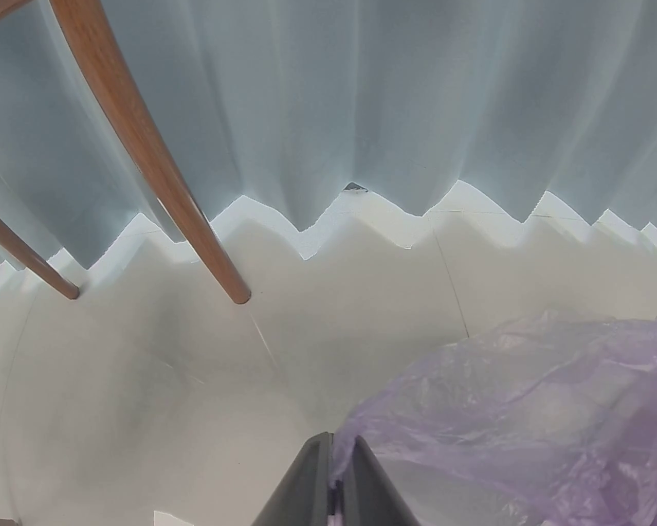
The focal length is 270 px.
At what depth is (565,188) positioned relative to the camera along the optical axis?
1.410ft

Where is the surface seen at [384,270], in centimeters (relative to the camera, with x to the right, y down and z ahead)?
(8.3, 1.1, 39.5)

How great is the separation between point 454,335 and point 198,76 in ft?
1.56

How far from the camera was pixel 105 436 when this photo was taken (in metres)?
0.24

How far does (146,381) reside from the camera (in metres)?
0.29

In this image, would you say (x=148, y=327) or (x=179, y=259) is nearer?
(x=148, y=327)

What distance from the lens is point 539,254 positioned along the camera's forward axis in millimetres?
417

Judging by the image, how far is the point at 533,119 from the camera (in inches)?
12.10

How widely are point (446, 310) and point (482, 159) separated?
26.9 centimetres

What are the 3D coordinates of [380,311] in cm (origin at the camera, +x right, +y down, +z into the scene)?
(7.1, 6.4, 35.2)

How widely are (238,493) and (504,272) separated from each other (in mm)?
485

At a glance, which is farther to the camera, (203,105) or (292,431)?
(203,105)

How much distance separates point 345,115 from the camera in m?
0.34

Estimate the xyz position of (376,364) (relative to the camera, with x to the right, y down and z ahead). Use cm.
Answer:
(5.8, 12.3, 30.5)

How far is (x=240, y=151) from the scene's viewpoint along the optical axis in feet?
1.23

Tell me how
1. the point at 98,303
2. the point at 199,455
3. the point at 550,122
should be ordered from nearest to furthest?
1. the point at 199,455
2. the point at 550,122
3. the point at 98,303

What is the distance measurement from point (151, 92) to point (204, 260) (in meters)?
0.23

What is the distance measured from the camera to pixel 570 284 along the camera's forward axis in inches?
14.78

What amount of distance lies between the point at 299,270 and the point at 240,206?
0.632 feet

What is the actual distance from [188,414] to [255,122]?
36.6 cm

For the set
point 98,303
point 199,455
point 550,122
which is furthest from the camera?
point 98,303

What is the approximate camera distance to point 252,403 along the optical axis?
0.28 metres
